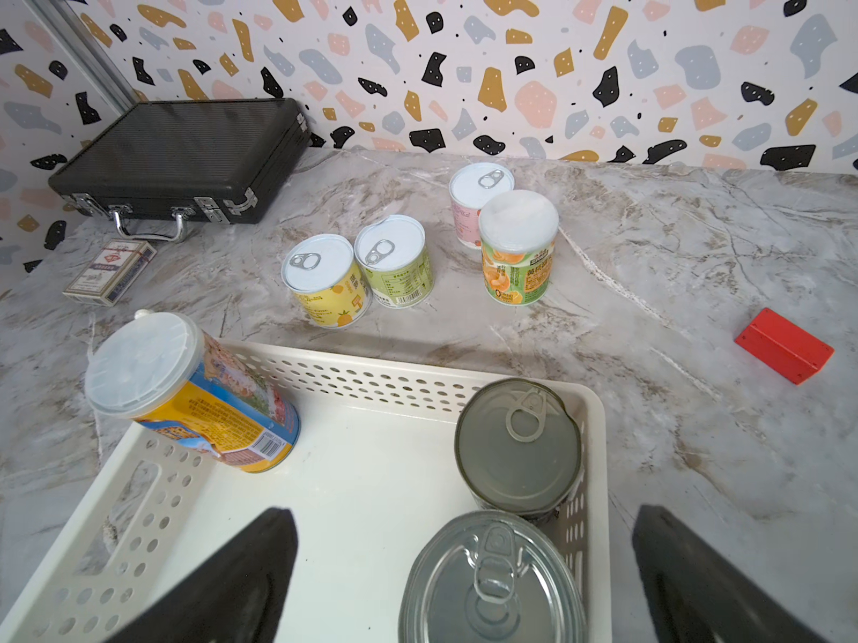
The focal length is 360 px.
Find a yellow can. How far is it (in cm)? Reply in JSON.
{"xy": [322, 277], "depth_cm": 36.1}
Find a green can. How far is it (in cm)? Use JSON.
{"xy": [390, 248], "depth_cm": 37.4}
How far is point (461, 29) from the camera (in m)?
0.454
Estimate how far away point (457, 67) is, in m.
0.488
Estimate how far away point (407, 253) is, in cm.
36.8
